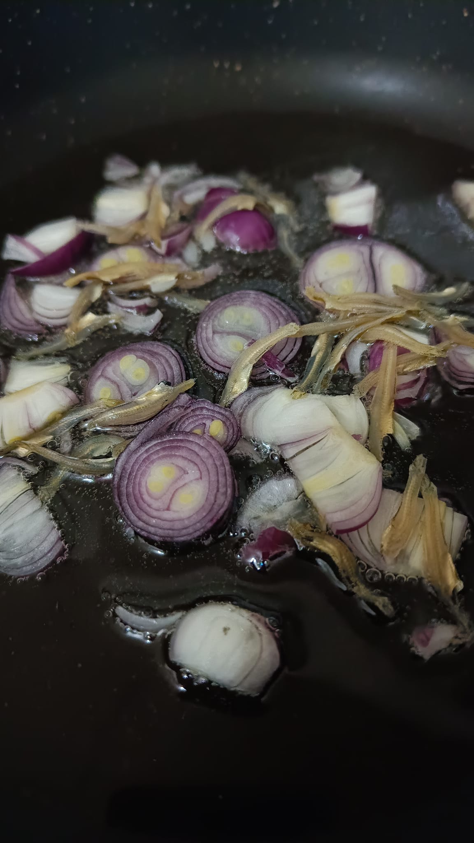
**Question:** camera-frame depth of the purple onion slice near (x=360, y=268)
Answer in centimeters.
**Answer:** 19.7

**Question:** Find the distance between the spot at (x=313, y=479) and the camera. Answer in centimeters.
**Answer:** 15.6

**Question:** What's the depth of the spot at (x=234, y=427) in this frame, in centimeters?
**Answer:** 16.8

